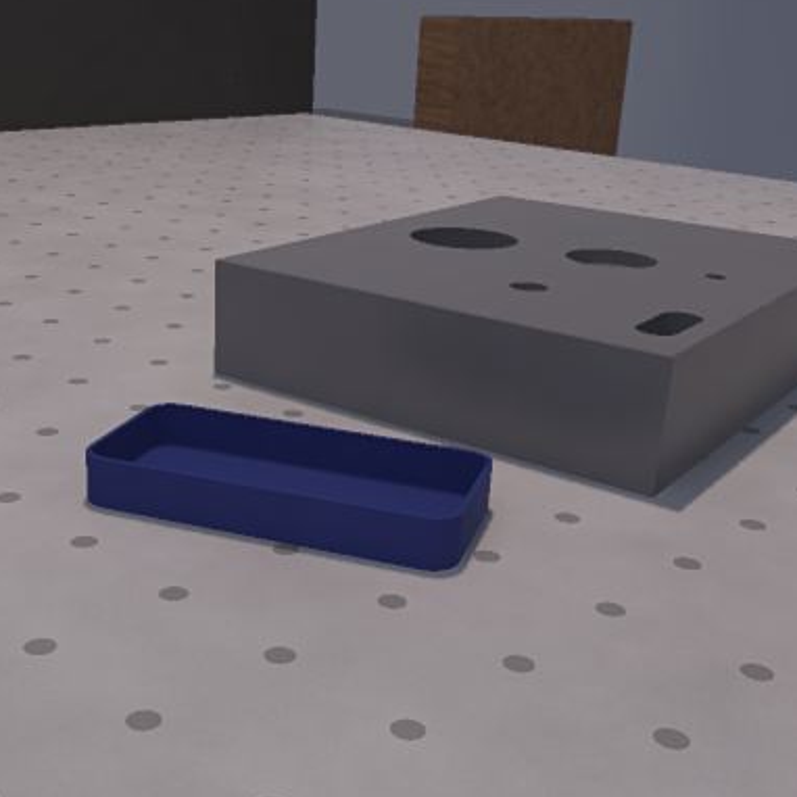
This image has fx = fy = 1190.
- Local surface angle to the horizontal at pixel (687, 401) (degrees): 90
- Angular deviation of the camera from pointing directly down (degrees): 71
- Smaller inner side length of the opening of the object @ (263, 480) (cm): 4.6
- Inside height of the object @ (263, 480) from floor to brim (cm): 1.2
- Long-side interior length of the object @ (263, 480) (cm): 10.0
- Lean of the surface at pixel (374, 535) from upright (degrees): 0
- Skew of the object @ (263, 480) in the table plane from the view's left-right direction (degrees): 16
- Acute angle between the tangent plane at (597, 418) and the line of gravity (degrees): 0
